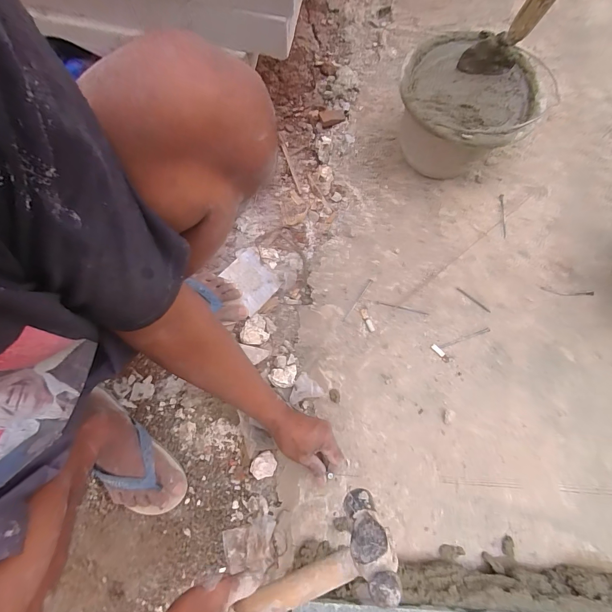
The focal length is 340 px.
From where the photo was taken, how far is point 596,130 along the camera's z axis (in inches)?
30.22

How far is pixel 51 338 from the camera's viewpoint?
0.23 meters

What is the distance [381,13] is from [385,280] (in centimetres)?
69.5

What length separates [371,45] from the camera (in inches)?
32.13

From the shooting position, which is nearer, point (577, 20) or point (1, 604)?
point (1, 604)

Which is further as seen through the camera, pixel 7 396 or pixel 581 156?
pixel 581 156

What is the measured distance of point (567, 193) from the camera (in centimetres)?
71.9

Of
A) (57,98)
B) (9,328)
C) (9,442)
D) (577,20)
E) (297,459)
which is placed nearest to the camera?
(57,98)

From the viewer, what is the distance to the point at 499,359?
0.62 m

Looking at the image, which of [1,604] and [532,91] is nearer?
[1,604]

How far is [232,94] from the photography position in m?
0.23

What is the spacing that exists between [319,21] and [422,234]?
1.908 ft

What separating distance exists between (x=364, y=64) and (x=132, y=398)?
35.07 inches

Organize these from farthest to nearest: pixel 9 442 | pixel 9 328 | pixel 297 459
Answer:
pixel 297 459 > pixel 9 442 > pixel 9 328

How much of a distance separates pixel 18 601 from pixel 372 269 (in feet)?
2.03

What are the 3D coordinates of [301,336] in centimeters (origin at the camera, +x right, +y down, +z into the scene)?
(-0.8, 5.9, 65.6)

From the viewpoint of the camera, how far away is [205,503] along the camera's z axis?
58.0cm

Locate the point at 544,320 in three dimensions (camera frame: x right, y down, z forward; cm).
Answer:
(45.5, 2.8, 64.2)

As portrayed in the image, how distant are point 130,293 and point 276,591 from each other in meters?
0.33

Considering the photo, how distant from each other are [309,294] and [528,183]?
0.53 metres

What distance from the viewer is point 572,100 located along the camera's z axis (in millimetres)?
802

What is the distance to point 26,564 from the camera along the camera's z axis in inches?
10.41

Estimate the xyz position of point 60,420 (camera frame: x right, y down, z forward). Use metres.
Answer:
(-0.198, 0.092, 0.271)
